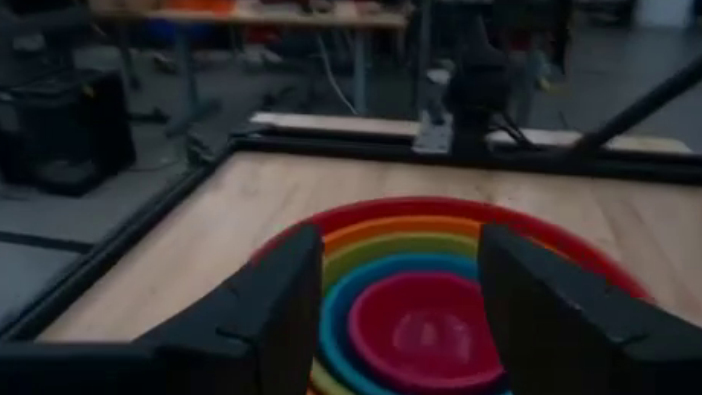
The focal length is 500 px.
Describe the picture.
Dark gripper fingers are in front of a nested stack of colourful bowls on a wooden table, with a dim, cluttered workspace behind.
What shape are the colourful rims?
The rims are round.
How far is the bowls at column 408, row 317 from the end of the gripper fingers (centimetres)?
28.2 centimeters
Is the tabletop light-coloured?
Yes, it is.
